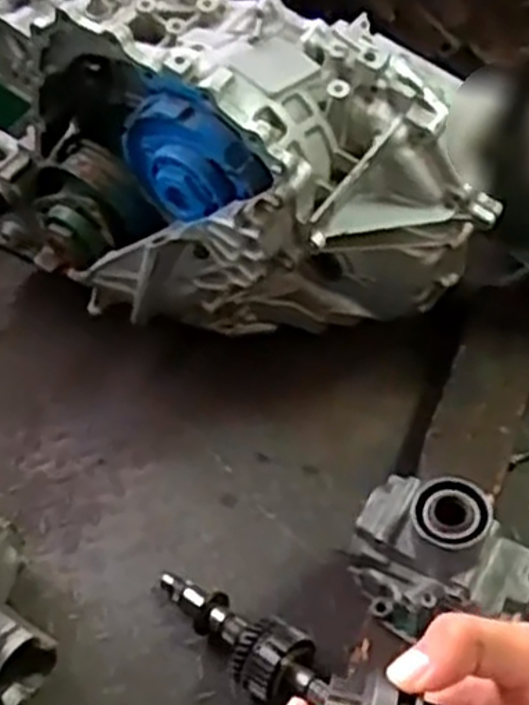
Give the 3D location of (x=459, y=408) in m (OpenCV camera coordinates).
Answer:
(0.201, 0.058, 0.968)

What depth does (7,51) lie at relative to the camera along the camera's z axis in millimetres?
1036

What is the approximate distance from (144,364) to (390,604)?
42.7 cm

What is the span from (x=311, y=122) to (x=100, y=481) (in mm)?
446

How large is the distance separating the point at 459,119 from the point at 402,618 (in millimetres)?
471

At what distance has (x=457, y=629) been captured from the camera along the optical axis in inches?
13.66

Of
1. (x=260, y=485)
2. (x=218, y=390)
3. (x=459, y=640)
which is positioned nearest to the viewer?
(x=459, y=640)

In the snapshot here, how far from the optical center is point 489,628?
1.148ft

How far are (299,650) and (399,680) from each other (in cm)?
49.2

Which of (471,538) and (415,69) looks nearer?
(471,538)

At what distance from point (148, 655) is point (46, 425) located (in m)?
0.317

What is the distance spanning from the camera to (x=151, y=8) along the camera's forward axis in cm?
91.9

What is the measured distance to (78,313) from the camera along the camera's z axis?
111.9cm

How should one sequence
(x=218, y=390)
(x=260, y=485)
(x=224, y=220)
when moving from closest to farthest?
(x=224, y=220) < (x=260, y=485) < (x=218, y=390)

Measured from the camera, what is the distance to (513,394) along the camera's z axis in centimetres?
97.9

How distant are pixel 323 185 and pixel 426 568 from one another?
13.37 inches

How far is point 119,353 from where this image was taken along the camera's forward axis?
110.2 cm

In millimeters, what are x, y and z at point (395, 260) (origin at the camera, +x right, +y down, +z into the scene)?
(133, -93, 954)

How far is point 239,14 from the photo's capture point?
902 millimetres

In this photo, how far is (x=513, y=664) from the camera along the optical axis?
13.83 inches

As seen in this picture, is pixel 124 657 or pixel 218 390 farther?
pixel 218 390

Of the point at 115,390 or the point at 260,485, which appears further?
the point at 115,390

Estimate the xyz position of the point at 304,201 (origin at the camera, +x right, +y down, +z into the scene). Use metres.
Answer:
(0.035, -0.133, 0.835)
